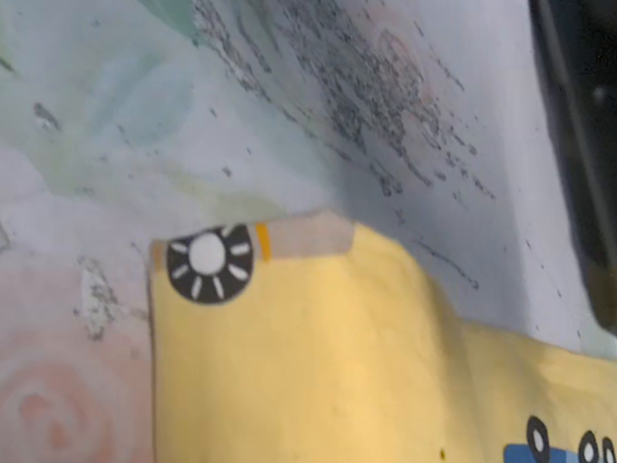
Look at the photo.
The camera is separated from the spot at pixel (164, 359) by 5.1 inches.
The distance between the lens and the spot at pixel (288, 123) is 7.6 inches.
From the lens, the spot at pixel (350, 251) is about 4.6 inches away.
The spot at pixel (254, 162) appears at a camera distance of 7.0 inches.
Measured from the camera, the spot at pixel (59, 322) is 4.9 inches away.
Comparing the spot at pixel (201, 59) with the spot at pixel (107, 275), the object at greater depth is the spot at pixel (201, 59).
